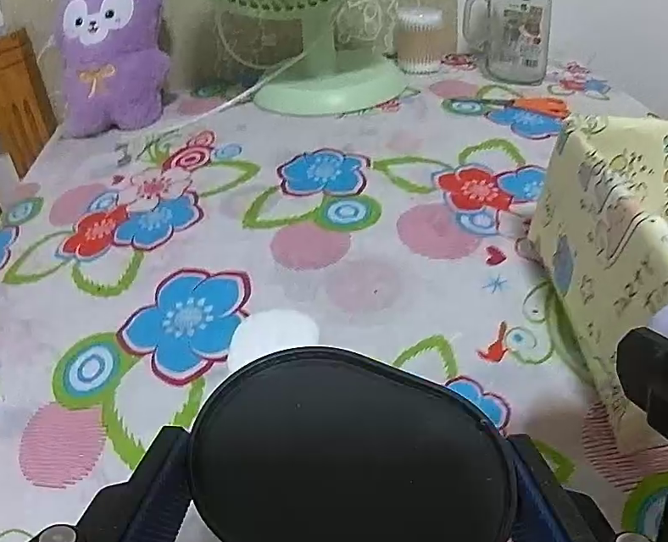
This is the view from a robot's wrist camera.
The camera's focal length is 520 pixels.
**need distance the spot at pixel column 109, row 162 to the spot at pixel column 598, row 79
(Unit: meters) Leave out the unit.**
0.591

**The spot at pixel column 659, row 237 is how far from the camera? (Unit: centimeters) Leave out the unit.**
17.2

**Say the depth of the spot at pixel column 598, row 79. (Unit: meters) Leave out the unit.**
0.582

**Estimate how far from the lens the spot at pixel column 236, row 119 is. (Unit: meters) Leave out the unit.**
0.532

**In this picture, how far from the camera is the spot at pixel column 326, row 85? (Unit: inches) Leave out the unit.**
20.6

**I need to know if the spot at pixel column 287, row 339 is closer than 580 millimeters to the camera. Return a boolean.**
true

